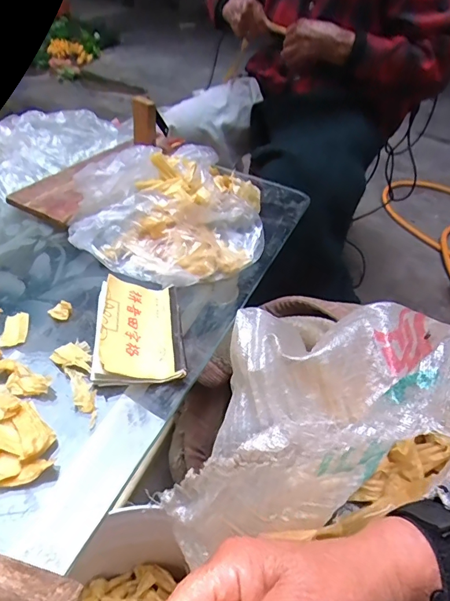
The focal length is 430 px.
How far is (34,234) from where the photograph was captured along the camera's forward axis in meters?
0.63

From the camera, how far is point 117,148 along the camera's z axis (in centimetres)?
85.9

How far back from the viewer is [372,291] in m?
1.36

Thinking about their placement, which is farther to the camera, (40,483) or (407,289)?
(407,289)

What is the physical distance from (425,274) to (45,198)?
1.21m

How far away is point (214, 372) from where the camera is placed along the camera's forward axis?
66.3cm

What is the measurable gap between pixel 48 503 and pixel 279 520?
0.19m

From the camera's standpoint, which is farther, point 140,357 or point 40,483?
point 140,357

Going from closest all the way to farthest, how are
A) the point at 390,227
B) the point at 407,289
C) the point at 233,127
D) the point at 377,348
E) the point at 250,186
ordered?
the point at 377,348 < the point at 250,186 < the point at 233,127 < the point at 407,289 < the point at 390,227

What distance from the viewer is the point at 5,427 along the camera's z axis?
379 millimetres

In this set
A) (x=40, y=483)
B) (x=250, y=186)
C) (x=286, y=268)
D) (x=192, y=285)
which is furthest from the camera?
(x=286, y=268)

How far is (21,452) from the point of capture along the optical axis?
14.36 inches

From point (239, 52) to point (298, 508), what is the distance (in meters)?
1.14

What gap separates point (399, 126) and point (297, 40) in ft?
1.43

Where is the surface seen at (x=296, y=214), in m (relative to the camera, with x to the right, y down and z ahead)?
(0.124, -0.149, 0.747)

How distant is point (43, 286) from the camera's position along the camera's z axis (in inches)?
21.08

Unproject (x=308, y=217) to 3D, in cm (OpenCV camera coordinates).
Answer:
(17.1, -16.9, 88.2)

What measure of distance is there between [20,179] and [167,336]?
0.42 m

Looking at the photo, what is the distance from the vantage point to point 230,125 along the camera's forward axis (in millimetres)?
1097

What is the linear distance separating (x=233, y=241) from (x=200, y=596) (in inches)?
19.06

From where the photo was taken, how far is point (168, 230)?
0.58 meters

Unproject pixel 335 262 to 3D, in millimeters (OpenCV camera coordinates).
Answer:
(244, -84, 955)

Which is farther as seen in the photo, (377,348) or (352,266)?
(352,266)
